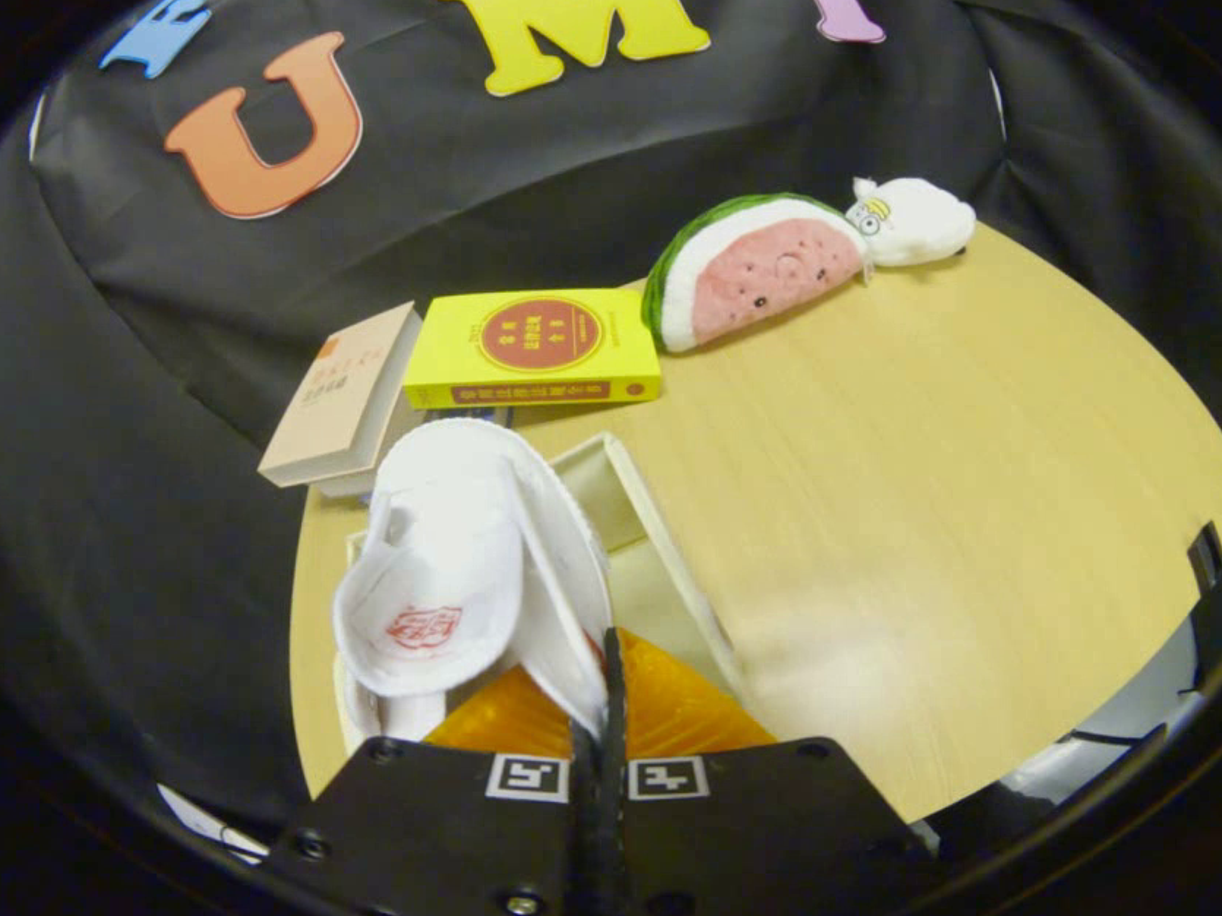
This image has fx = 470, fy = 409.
<question>In a copy of this image mirrored left-to-right, is the small white plush at (911, 217) to the right or left of the yellow book at (546, 346)?</question>
<answer>left</answer>
<question>With only rightward moves allowed in the camera's view, which of the yellow book at (546, 346) or the tan book at (344, 422) should be moved to close the gap between them?</question>
<answer>the tan book</answer>
<question>Suppose the tan book at (344, 422) leans over sideways onto the watermelon plush at (767, 250). Which side of the tan book at (344, 422) should be propped, left or right, camera's view?</question>
<answer>right</answer>
